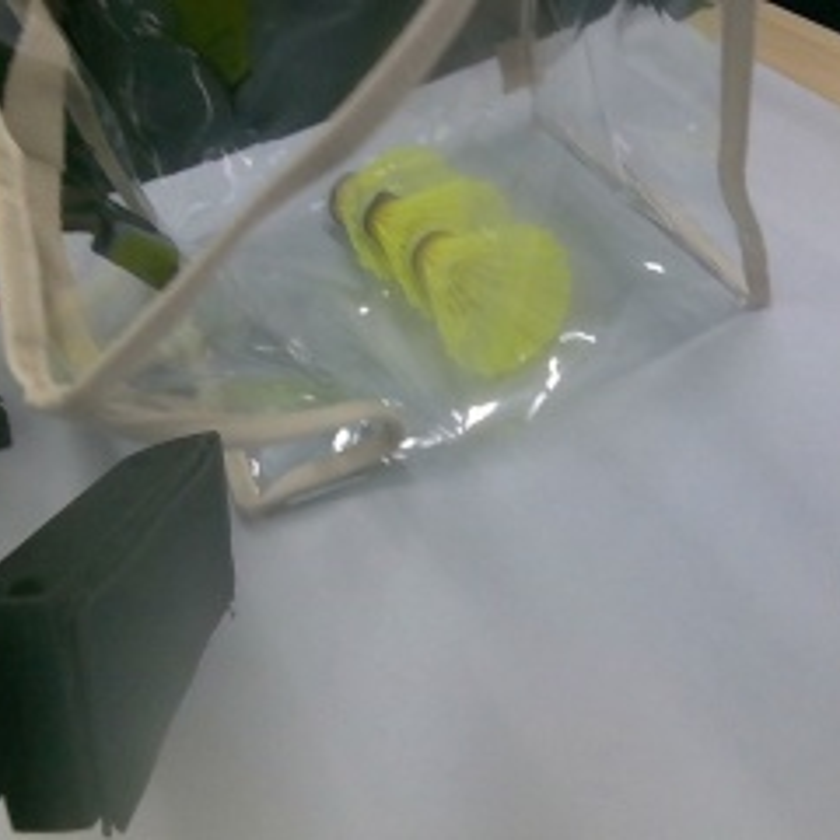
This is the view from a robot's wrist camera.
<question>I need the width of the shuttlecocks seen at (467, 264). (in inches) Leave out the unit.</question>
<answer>2.4</answer>
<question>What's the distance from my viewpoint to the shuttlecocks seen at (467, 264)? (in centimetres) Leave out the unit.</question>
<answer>31.1</answer>
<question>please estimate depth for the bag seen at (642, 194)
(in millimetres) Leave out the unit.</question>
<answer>398</answer>
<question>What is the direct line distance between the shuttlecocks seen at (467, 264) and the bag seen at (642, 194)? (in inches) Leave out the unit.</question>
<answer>5.4</answer>
